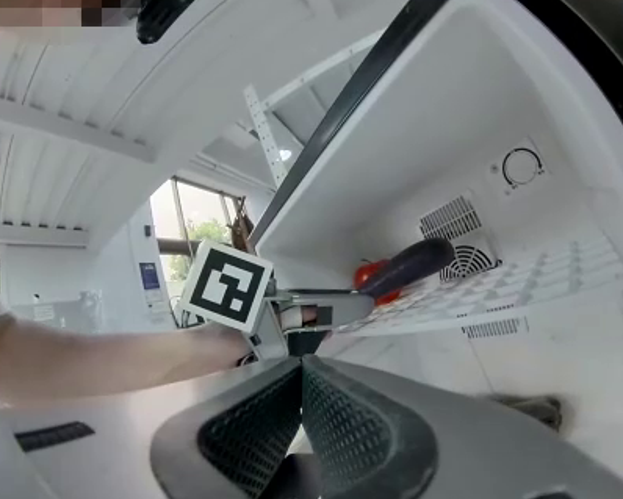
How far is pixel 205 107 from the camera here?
166.0 cm

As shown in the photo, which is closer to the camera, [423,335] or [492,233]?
[492,233]

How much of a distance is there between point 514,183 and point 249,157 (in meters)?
5.49

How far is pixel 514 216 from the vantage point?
9.01 inches

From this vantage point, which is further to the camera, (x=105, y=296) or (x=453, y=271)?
(x=105, y=296)

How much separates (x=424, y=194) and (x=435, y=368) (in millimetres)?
289

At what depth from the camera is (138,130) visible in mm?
1600

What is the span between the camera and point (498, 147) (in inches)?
8.81

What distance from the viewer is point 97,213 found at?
2.24 m

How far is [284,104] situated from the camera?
828 millimetres

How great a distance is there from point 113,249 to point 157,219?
116.0 cm

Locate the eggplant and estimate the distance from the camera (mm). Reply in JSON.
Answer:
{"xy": [409, 265], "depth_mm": 264}

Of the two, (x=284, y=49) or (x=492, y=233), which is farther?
(x=284, y=49)

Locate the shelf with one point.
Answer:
(553, 271)

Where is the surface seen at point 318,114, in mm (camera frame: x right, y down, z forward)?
(35, -610, 980)

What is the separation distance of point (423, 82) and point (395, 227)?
281 mm

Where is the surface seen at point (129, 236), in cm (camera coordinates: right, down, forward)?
(-281.8, -17.2, 310.1)

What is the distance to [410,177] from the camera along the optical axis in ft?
0.90

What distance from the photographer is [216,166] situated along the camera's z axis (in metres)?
4.90
